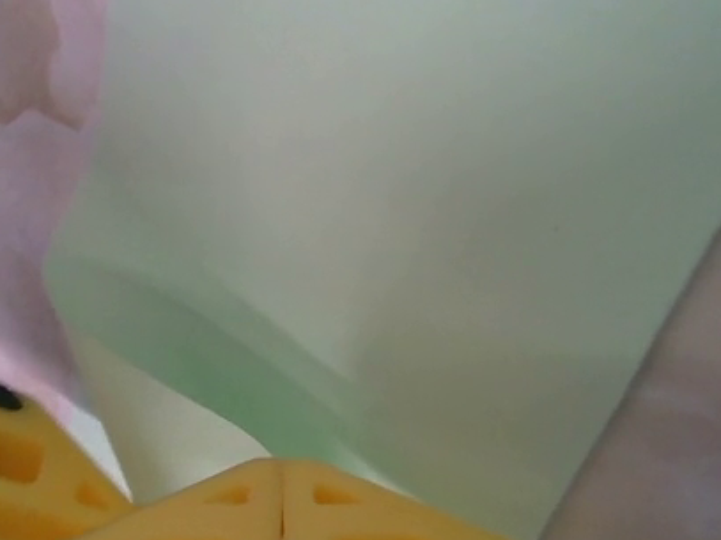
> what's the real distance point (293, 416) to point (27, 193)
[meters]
0.075m.
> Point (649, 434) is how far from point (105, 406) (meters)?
0.106m.
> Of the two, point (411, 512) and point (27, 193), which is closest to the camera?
Point (411, 512).
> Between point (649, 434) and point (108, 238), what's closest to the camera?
Point (649, 434).
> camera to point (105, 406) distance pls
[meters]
0.143m.
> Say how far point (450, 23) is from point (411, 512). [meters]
0.054m.
